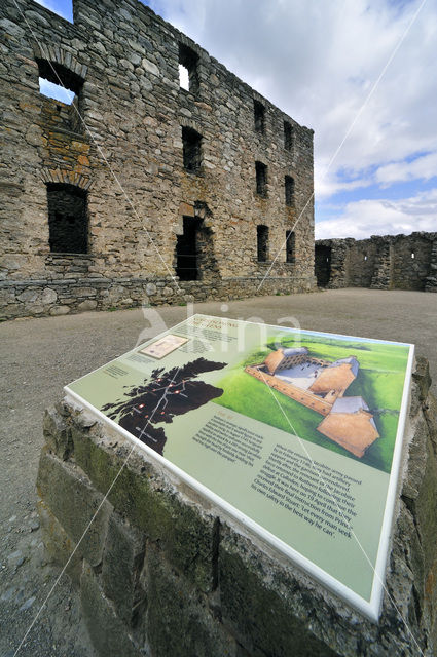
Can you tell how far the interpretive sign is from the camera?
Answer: 28.3 inches.
